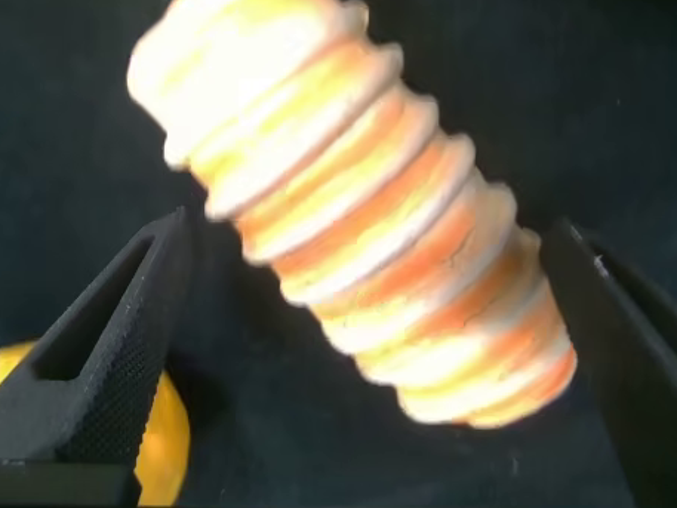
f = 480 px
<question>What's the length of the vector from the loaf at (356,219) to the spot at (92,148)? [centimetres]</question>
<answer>8.0 cm.</answer>
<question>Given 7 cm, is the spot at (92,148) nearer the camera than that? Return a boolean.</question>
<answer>False</answer>
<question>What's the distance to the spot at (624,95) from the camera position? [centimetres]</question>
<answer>14.4 cm.</answer>
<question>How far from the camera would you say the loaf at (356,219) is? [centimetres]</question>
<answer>11.1 cm.</answer>
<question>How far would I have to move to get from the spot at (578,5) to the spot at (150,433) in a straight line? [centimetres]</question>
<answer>16.8 cm.</answer>
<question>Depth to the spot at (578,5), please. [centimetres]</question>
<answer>13.3 cm.</answer>
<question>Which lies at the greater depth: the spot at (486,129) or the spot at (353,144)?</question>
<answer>The spot at (486,129).</answer>
